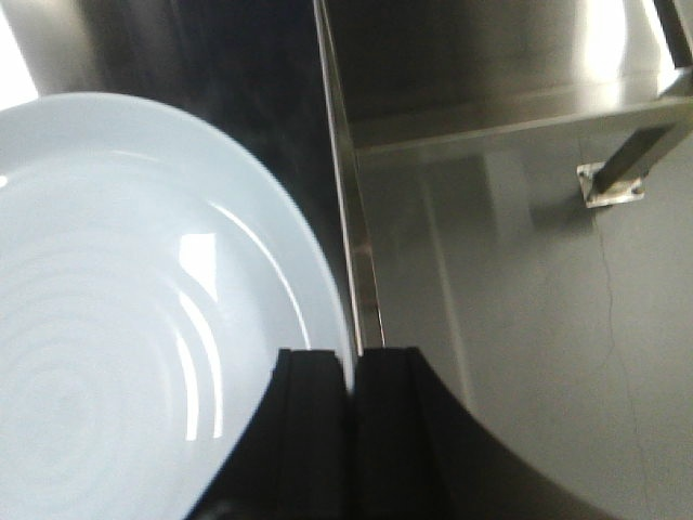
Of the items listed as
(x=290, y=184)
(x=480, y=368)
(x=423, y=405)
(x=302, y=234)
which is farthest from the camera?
(x=480, y=368)

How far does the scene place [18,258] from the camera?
18.8cm

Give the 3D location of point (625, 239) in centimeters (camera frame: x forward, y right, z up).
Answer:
(97.0, 49.6, 0.4)

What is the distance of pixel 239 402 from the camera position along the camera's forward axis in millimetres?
165

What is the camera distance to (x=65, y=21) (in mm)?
208

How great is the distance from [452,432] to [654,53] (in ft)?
2.266

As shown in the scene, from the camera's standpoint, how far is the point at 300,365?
4.20 inches

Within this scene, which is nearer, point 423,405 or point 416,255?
point 423,405

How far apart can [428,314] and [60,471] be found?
839 millimetres

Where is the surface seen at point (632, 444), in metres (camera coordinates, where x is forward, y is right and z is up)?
(0.878, 0.460, -0.326)

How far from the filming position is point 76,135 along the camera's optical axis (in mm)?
180

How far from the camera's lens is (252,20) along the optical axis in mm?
197

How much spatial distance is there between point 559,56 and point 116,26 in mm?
573

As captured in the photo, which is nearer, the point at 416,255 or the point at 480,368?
the point at 480,368

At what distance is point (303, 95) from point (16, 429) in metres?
0.143

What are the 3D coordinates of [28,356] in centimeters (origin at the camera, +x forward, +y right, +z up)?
(18.2, -10.6, -3.8)

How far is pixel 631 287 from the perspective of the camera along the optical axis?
94.6cm

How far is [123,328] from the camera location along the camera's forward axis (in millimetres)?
178

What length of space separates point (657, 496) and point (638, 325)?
0.880 ft

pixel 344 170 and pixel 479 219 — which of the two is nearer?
pixel 344 170

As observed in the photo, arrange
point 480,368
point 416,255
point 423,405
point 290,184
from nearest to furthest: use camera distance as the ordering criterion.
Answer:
1. point 423,405
2. point 290,184
3. point 480,368
4. point 416,255

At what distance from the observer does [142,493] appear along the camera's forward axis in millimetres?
163

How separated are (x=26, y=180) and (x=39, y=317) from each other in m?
0.047
